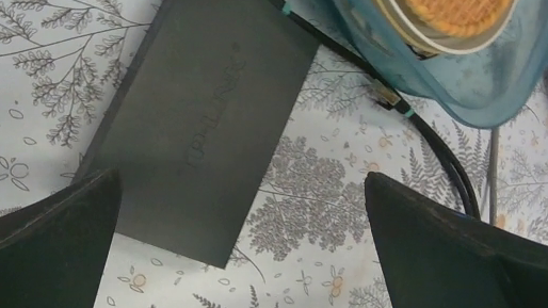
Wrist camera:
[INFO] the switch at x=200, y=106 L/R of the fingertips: left
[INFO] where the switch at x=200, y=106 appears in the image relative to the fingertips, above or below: above
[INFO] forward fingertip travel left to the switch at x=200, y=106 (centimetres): 8
